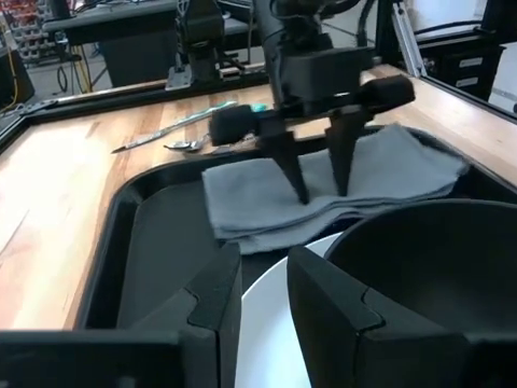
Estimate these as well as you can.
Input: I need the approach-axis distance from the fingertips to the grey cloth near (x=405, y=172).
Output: That'd be 0.241m.
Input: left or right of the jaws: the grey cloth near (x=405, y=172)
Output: Right.
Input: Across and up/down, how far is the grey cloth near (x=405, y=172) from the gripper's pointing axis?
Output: Move 0.163m to the right and 0.041m down.
